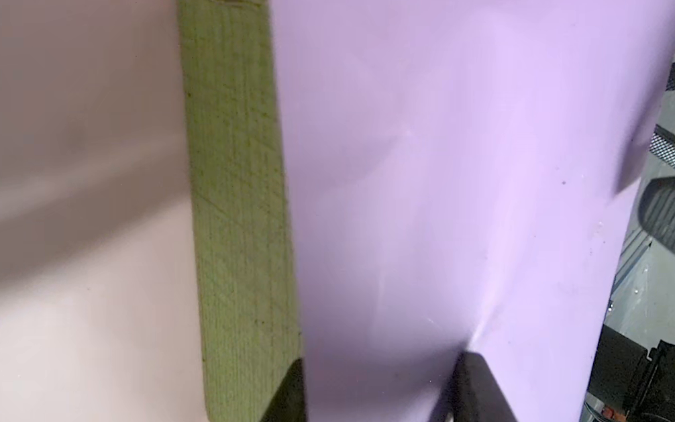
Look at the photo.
Prompt: Compute the depth of the spot at (x=151, y=96) in camera coordinates. In centimeters, please. Return JSON.
Response: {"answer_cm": 10.8}

Prompt: Which one is closer to the lens, the spot at (x=56, y=21) or the spot at (x=195, y=359), in this image? Return JSON.
Response: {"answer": "spot at (x=56, y=21)"}

Prompt: If I'm looking through this camera, how far away is the spot at (x=38, y=150)? In centimeters, please. Return JSON.
Response: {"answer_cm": 9.9}

Prompt: Measure the spot at (x=151, y=96) to the spot at (x=38, y=150), straight line. In centimeters, please. Return JSON.
Response: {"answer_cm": 2.4}

